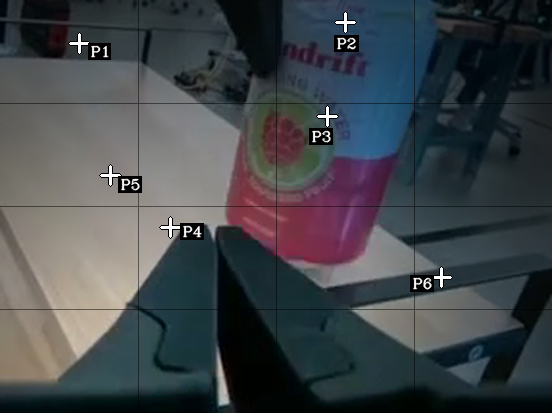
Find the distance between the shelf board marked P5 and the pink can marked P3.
14.1 centimeters.
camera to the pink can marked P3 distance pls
24.4 centimeters.
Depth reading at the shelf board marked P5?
33.2 centimeters.
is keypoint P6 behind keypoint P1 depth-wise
No.
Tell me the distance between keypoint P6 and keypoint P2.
13.4 centimeters.
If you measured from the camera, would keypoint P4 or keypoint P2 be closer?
Keypoint P2.
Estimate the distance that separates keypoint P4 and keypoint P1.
378.8 centimeters.
